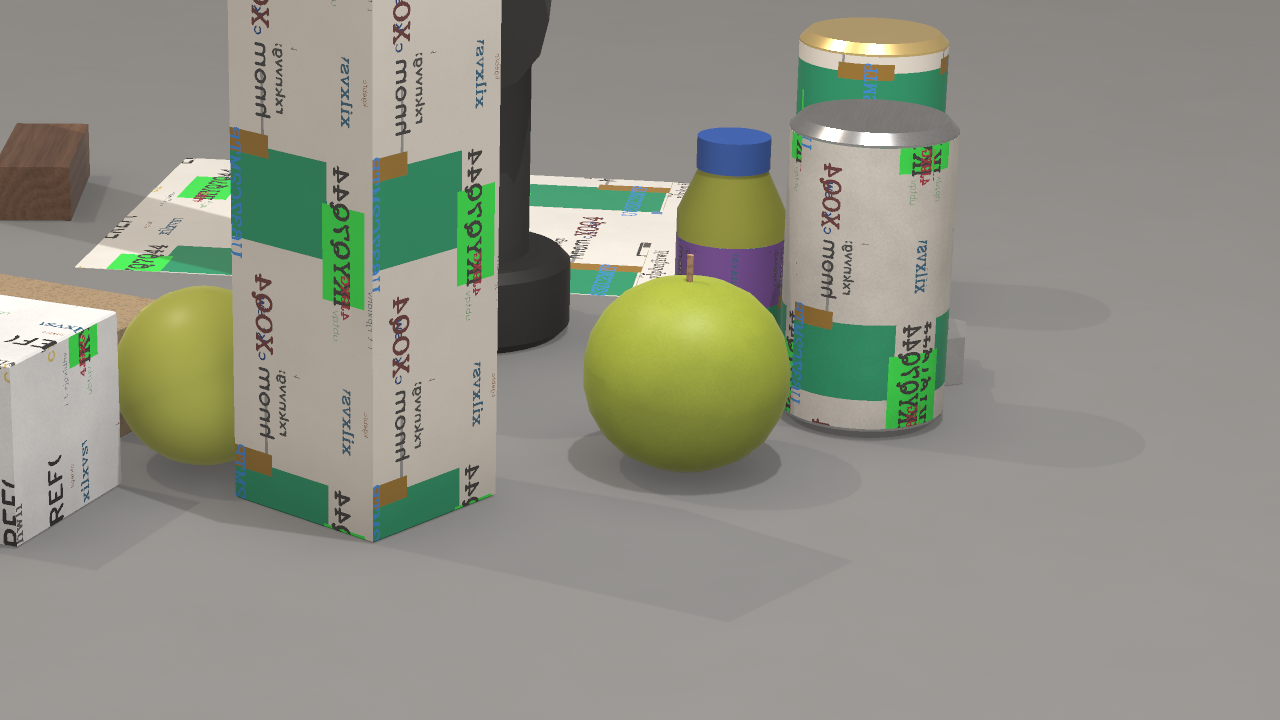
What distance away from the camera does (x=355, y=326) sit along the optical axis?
101.7cm

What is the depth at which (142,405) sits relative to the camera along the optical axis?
1077 mm

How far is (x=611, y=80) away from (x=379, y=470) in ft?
2.49

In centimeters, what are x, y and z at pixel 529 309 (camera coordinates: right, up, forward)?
(-4.6, 2.1, 124.5)

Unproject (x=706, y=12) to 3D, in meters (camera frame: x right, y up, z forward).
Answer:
(0.044, 0.230, 1.963)

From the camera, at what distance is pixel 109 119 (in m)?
1.63

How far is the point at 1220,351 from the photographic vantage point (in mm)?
1277

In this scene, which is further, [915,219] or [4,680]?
[915,219]

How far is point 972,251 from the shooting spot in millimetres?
1420

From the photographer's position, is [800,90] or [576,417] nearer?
[576,417]

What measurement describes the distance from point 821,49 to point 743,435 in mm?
259

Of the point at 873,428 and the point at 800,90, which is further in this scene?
the point at 800,90

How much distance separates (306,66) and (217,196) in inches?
19.12

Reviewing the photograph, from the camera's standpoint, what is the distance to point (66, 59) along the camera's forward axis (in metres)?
1.77

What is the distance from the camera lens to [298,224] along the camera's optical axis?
1.02 metres

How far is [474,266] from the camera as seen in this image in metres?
1.05

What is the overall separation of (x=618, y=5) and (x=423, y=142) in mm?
981
